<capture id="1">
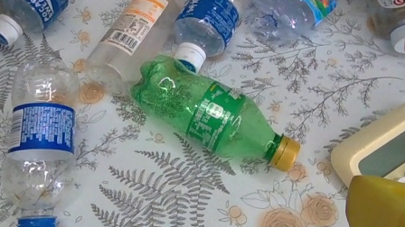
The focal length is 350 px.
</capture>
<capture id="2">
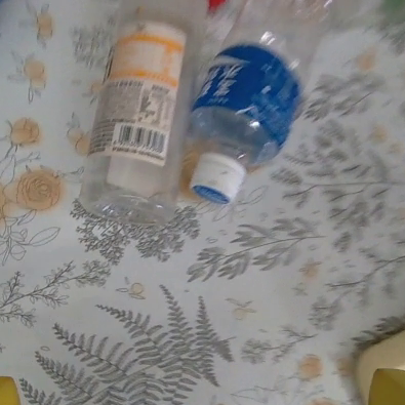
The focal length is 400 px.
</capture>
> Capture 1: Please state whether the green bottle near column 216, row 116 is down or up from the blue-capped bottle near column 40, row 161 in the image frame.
up
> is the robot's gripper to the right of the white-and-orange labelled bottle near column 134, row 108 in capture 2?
yes
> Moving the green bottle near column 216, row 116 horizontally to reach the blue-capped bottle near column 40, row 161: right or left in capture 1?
left
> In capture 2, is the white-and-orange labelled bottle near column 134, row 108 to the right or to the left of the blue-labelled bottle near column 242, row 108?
left
